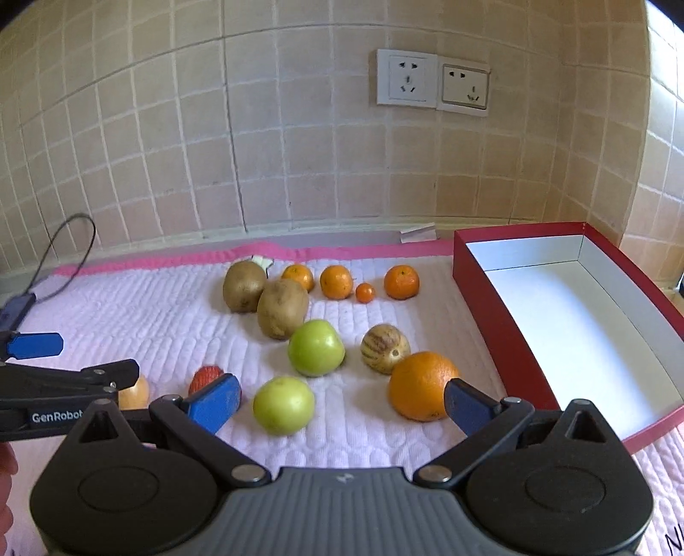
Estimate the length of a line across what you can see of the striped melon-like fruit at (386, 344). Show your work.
True size ≈ 4.1 cm
Endpoints: (366, 365), (400, 331)
Size in the image = √((400 - 366)² + (365 - 331)²) = 48 px
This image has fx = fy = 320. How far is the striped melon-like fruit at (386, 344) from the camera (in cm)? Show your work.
Distance = focal length · true size / size in the image = 320 · 4.1 / 48 = 27.3 cm
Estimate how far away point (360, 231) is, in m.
0.474
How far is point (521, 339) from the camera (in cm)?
21.8
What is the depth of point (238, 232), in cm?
47.5
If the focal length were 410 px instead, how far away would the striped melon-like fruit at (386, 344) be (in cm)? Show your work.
Distance = focal length · true size / size in the image = 410 · 4.1 / 48 = 35.0 cm
